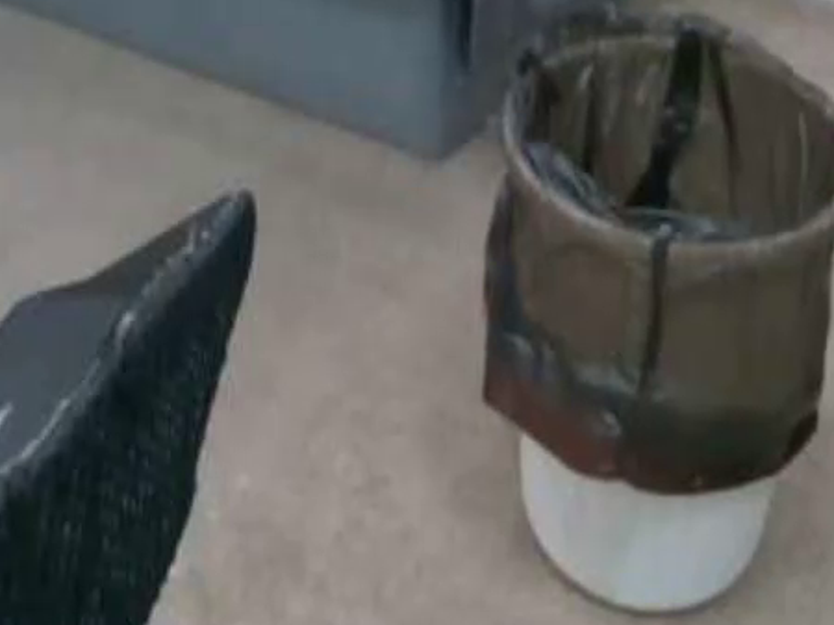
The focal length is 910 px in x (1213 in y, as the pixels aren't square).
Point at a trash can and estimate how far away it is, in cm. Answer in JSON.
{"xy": [684, 177], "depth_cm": 73.3}
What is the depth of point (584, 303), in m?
0.541
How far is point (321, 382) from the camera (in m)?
0.792
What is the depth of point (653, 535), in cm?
59.1
